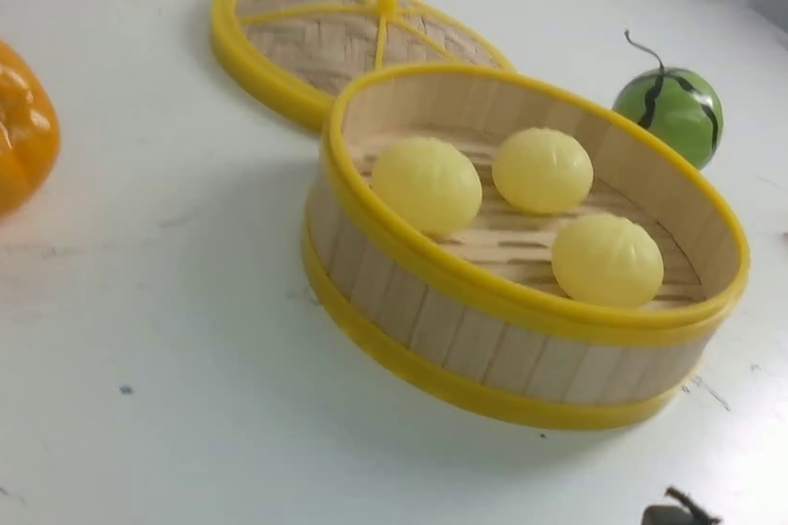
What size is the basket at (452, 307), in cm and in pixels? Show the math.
True span ≈ 19.5 cm
Edges: (318, 171), (715, 330)
Apparent span = √((715 - 318)² + (330 - 171)²) = 428 px
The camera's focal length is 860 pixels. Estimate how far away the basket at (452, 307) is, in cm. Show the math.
Distance from the camera = focal length × true span / apparent span = 860 × 19.5 / 428 = 39.2 cm
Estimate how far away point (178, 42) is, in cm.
56.5
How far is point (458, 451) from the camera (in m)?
0.366
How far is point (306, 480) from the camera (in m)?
0.331
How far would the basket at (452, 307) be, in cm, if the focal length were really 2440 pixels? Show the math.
Distance from the camera = focal length × true span / apparent span = 2440 × 19.5 / 428 = 111.2 cm
